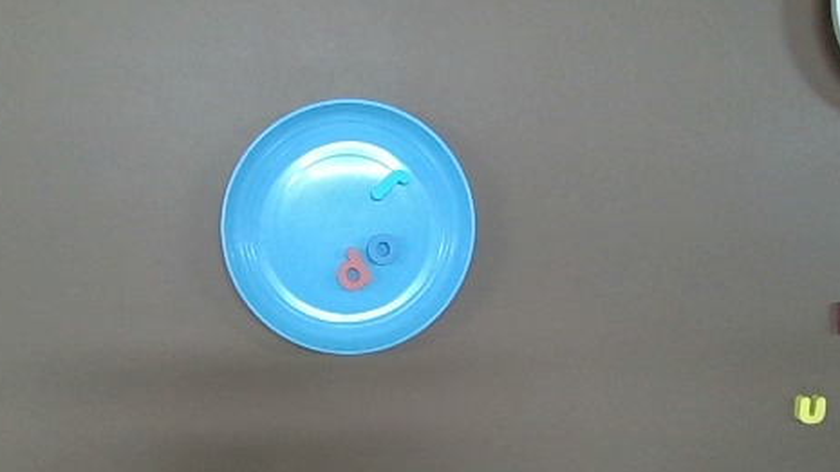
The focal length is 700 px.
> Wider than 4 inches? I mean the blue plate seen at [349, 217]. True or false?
true
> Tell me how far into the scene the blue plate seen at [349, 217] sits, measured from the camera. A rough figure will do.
Around 0.56 metres.
